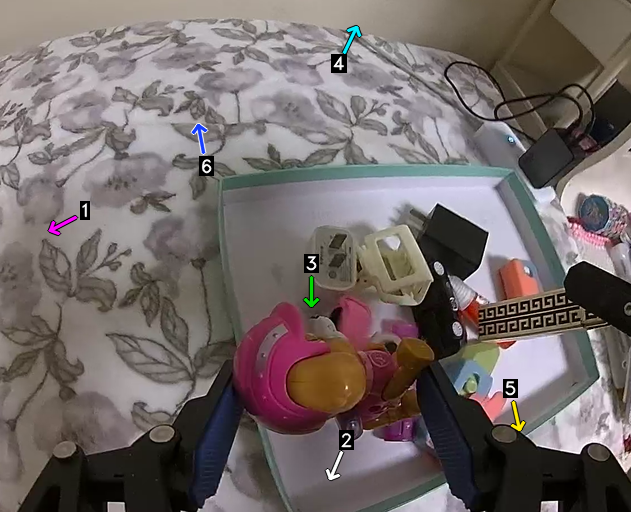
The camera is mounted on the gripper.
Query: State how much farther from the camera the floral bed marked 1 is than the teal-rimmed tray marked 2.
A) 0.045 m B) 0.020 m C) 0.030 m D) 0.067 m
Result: C)
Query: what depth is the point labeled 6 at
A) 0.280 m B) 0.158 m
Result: A)
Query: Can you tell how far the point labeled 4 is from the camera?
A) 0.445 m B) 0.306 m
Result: A)
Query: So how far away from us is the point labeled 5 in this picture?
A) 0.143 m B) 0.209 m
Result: B)
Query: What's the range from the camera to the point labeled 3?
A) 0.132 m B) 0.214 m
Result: B)
